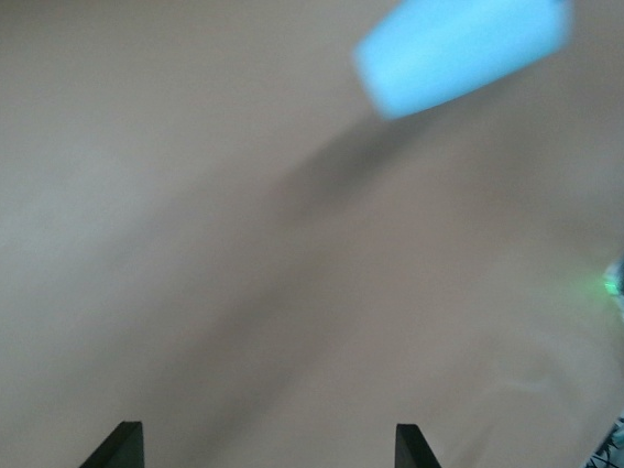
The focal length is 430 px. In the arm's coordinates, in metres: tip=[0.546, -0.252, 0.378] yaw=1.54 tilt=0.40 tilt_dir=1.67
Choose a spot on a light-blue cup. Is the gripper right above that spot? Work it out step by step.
Light-blue cup: pixel (435, 50)
Where the gripper would land: (169, 311)
Gap right in the image ≈ 0.159 m
Gap up in the image ≈ 0.212 m
Image right, in the arm's axes = (cos(yaw), sin(yaw)) = (cos(1.54), sin(1.54)) = (0.031, 1.000)
Image up, in the arm's axes = (-sin(yaw), cos(yaw)) = (-1.000, 0.031)
Move = gap right × image right + gap up × image up = 0.159 × (0.031, 1.000) + 0.212 × (-1.000, 0.031) = (-0.207, 0.166) m
New position = tip + move = (0.546, -0.252) + (-0.207, 0.166) = (0.339, -0.086) m
Distance to move = √((-0.207)² + 0.166²) = 0.265 m
Lined up (within 0.02 m)? 0.265 ≥ 0.02, so no
